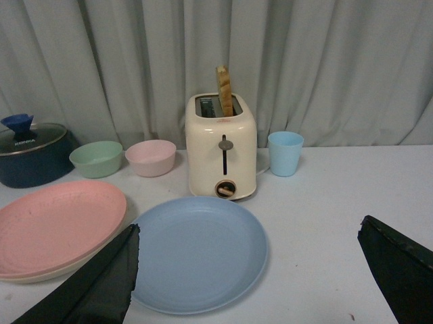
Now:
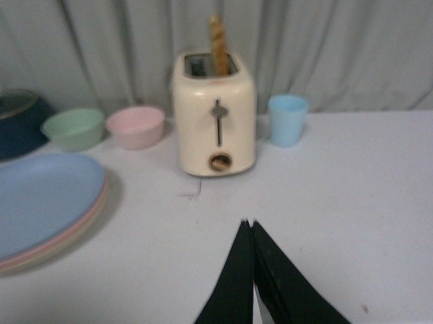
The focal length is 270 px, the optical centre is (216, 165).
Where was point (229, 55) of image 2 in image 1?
[234, 96]
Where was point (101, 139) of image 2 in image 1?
[119, 167]
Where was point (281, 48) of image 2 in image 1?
[279, 91]
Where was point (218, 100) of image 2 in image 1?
[224, 135]
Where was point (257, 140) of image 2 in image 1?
[258, 170]
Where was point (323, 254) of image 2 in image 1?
[316, 270]
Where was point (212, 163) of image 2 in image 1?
[218, 189]
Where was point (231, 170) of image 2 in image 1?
[235, 196]
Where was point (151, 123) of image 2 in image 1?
[163, 154]
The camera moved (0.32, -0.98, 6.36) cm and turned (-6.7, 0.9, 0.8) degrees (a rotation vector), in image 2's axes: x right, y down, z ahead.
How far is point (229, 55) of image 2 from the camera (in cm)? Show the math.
Same point in image 1: (234, 96)
Lens distortion: small
Without the rotation = (234, 96) rotated by (6.7, -0.9, -0.8) degrees = (229, 61)
Parallax in y = 61 - 55 = 6 px, too small to triangulate
Estimated depth ≈ 51.7 cm
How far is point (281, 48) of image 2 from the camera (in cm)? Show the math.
Same point in image 1: (279, 91)
Lens distortion: small
Without the rotation = (279, 91) rotated by (6.7, -0.9, -0.8) degrees = (276, 55)
Parallax in y = 55 - 48 = 7 px, too small to triangulate
Estimated depth ≈ 53.9 cm
